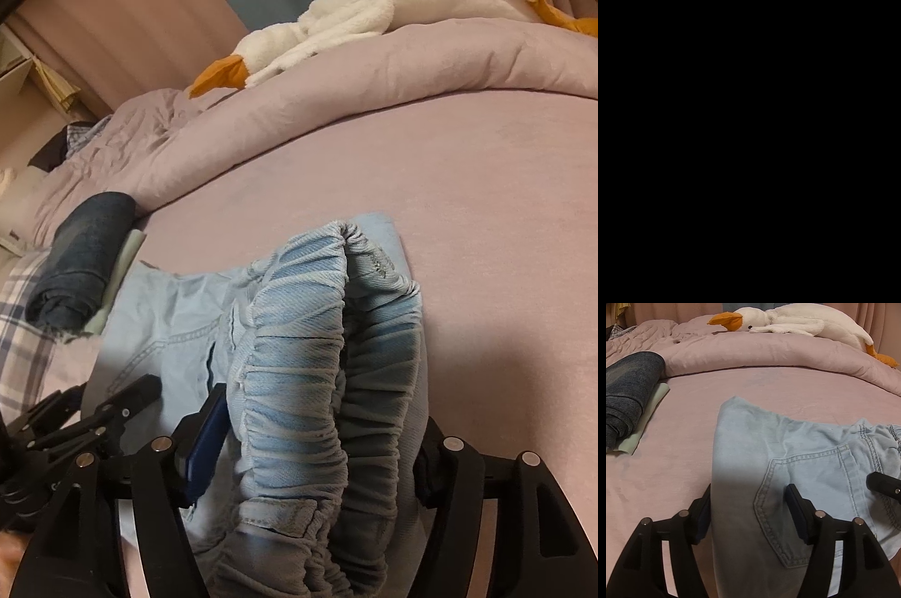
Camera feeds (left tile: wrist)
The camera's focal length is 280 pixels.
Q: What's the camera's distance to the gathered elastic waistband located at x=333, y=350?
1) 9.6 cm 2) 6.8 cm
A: 2
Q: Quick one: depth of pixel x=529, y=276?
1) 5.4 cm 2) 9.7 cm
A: 2
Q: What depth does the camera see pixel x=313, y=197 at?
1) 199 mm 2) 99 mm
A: 1
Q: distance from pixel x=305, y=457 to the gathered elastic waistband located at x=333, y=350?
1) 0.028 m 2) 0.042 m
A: 1
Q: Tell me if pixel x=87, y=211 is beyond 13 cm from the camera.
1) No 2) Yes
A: 2
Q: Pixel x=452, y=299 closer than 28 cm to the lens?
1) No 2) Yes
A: 2
